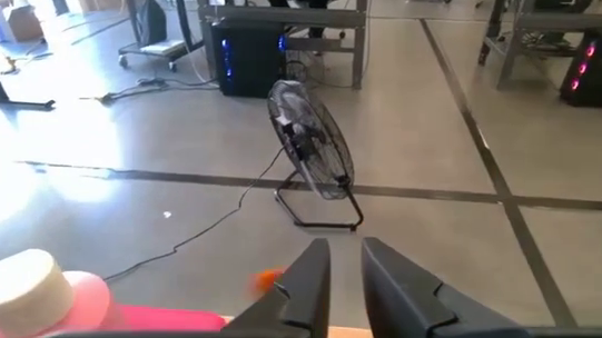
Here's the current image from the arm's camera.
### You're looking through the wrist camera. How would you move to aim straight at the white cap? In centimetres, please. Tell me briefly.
11.7 cm left and 2.5 cm down, then it's aligned.

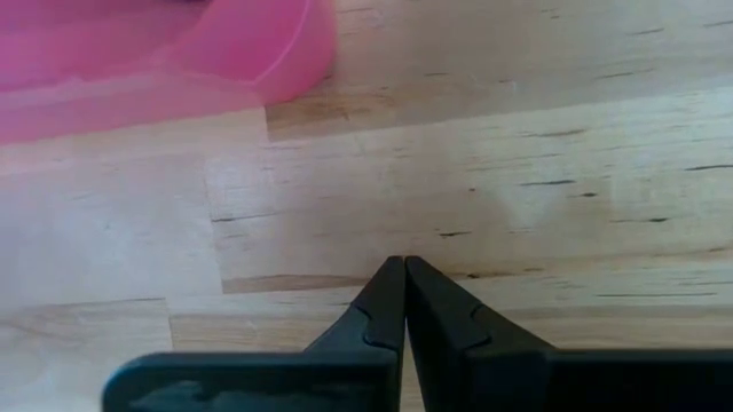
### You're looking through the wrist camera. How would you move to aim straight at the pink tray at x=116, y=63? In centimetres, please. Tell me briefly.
9.2 cm left and 5.7 cm up, then it's aligned.

